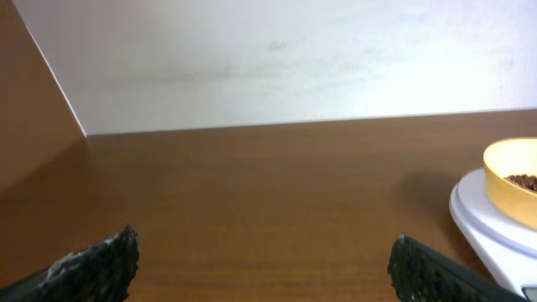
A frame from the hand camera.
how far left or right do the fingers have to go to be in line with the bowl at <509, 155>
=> 27.8 cm to the right
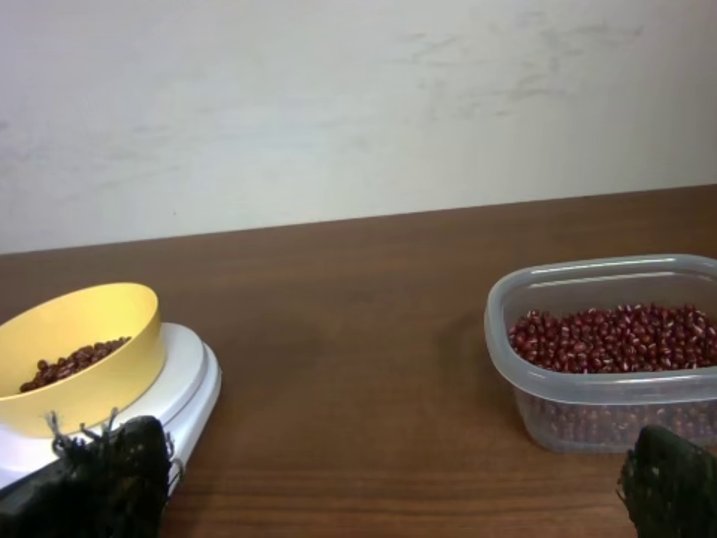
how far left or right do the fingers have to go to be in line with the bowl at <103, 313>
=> 22.9 cm to the left
